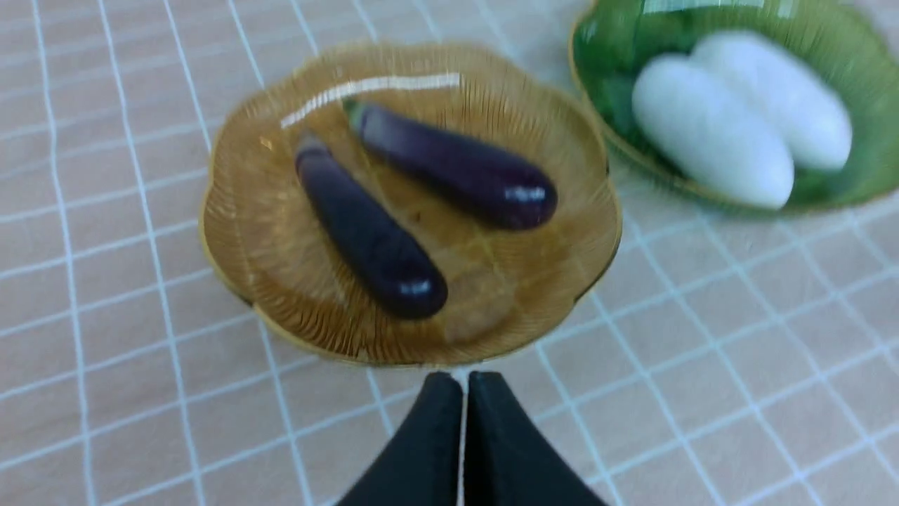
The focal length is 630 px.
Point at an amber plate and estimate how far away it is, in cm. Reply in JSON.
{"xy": [253, 211], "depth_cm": 38.3}
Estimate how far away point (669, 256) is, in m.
0.411
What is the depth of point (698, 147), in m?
0.408
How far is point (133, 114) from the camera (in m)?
0.443
